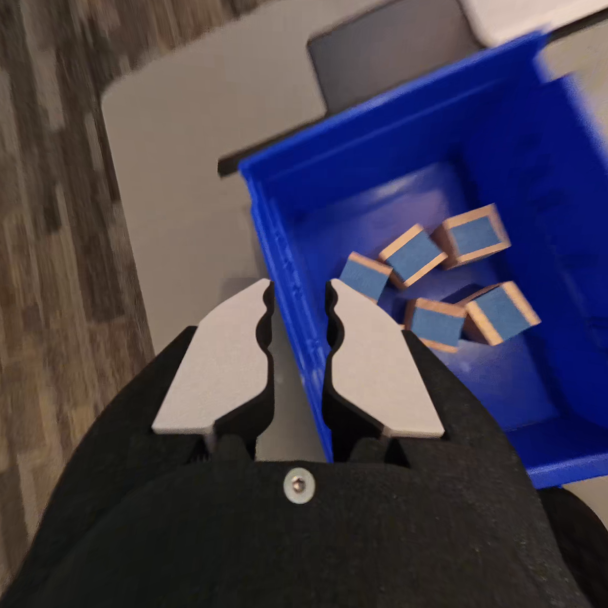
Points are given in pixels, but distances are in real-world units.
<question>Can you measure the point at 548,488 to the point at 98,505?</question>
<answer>33 centimeters</answer>
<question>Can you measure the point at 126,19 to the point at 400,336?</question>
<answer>201 centimeters</answer>
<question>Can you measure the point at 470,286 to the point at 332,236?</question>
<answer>14 centimeters</answer>
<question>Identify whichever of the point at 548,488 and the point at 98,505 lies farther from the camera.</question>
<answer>the point at 548,488</answer>
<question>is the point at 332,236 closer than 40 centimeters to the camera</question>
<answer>yes</answer>
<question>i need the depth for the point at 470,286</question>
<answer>26 centimeters</answer>
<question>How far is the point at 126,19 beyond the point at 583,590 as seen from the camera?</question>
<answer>104 centimeters</answer>
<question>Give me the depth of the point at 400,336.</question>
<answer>9 centimeters</answer>
